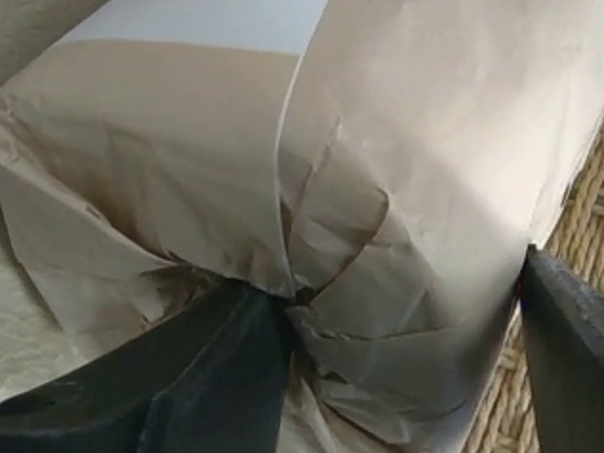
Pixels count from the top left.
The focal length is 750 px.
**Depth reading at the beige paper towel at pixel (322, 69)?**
about 106 mm

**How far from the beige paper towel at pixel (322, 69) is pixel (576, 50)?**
about 52 mm

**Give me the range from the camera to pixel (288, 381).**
about 138 mm

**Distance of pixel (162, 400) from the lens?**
about 79 mm

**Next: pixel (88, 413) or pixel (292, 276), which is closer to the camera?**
pixel (88, 413)

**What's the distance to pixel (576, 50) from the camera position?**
about 128 mm

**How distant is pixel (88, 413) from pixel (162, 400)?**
about 7 mm

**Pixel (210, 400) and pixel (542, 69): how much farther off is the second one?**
about 34 mm

